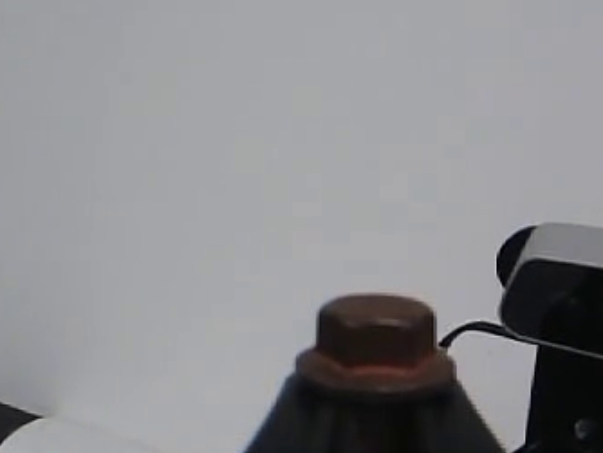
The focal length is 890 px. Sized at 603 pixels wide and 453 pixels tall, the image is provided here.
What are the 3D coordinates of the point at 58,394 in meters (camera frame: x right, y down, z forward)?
(-0.210, 0.145, 0.796)

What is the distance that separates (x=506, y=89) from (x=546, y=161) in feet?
0.184

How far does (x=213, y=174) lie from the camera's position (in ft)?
2.233

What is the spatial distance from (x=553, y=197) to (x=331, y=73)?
0.177m

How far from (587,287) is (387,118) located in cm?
43.2

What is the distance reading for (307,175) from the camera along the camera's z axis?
0.656 metres

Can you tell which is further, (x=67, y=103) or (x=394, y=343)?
(x=67, y=103)

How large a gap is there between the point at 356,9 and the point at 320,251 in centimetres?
18.2

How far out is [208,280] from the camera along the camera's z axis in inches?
28.00

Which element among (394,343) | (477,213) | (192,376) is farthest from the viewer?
(192,376)

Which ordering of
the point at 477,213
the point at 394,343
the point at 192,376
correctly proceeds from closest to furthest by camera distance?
the point at 394,343
the point at 477,213
the point at 192,376

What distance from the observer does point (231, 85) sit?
655mm

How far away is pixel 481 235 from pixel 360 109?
124 millimetres

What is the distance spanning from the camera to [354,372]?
10.5cm

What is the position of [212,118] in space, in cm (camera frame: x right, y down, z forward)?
(-6.7, -8.1, 66.7)

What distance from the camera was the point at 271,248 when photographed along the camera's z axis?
684mm

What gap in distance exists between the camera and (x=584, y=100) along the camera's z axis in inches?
22.59

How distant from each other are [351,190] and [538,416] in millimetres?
428

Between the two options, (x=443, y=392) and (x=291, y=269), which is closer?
(x=443, y=392)

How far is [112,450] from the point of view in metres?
0.797

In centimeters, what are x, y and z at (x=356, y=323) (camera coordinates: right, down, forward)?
(0.7, 1.2, 10.6)

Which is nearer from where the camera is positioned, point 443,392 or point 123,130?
point 443,392

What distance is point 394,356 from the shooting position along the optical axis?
10.6 cm
